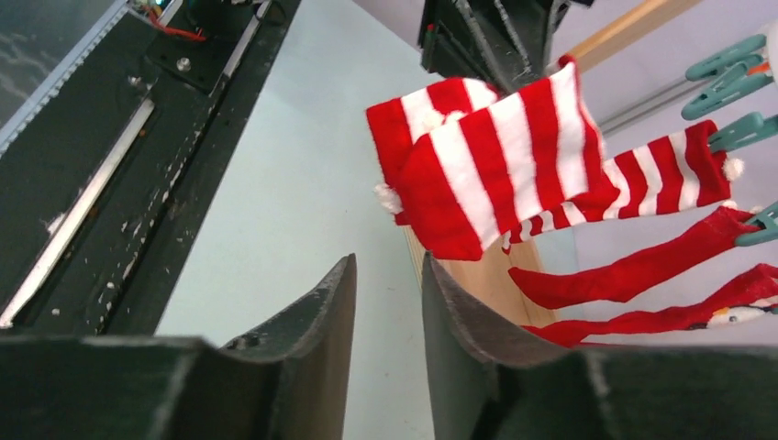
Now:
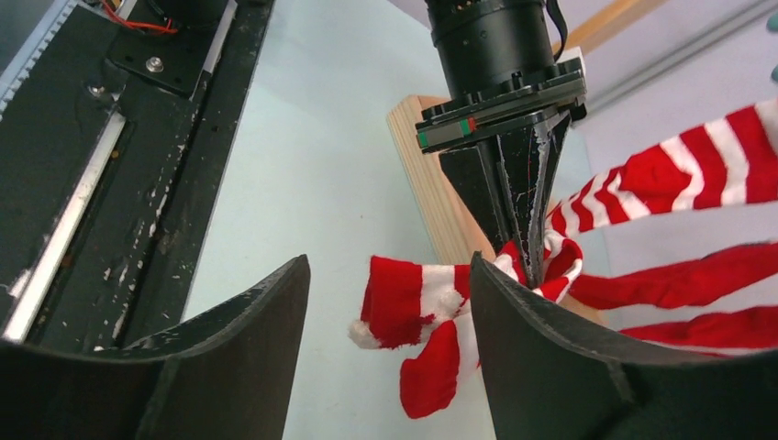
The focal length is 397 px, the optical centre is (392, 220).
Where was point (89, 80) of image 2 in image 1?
[129, 71]
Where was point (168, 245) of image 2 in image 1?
[176, 212]
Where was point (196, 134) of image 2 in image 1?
[211, 125]
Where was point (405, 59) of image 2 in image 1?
[401, 83]
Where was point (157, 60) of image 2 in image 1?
[186, 61]
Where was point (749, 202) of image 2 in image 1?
[658, 213]
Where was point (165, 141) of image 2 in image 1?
[184, 127]
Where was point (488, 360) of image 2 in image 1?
on the gripper
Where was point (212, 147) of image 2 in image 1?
[223, 136]
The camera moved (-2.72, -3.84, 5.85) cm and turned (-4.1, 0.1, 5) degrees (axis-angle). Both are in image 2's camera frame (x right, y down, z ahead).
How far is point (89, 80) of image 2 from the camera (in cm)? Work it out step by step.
In image 1: (129, 71)
Lens distortion: small
With the camera's turn undone = (129, 71) rotated by (4.1, -0.1, -5) degrees = (107, 62)
Shift in x = 107 − 89 = 18 px
Pixels from centre = 107 − 392 = -285 px
Depth = (focal length × move right − pixels from centre × move ahead) / shift = (397 × (-2.72) − (-285) × 5.85) / 18 = (-1079.84 − (-1667.25)) / 18 = 587.41 / 18 = 32.6 cm
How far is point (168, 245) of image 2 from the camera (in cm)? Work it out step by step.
In image 1: (176, 212)
Lens distortion: small
With the camera's turn undone = (176, 212) rotated by (4.1, -0.1, -5) degrees = (173, 202)
Shift in y = 202 − 245 = -43 px
Pixels from centre = 202 − 220 = -18 px
Depth = (focal length × move down − pixels from centre × move ahead) / shift = (397 × (-3.84) − (-18) × 5.85) / (-43) = (-1524.48 − (-105.3)) / (-43) = -1419.18 / (-43) = 33.0 cm
